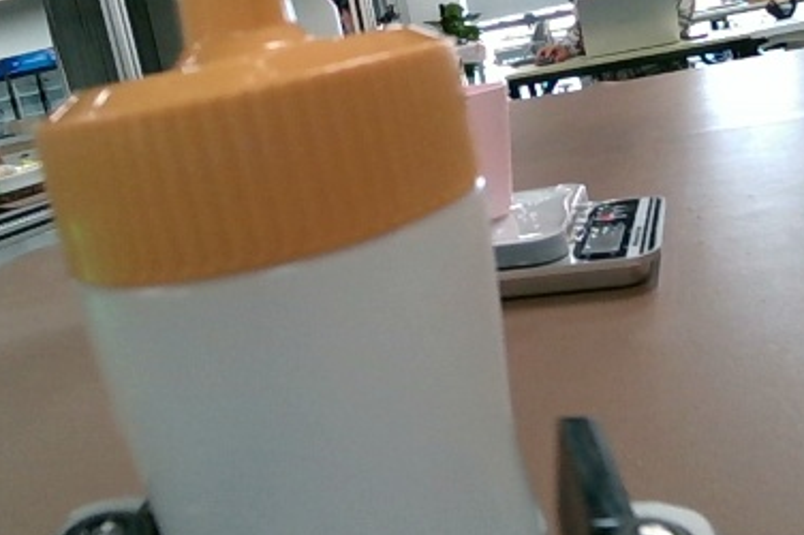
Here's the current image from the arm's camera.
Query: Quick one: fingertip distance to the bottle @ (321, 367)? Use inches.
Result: 3.2 in
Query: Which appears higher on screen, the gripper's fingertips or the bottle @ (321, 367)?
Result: the bottle @ (321, 367)
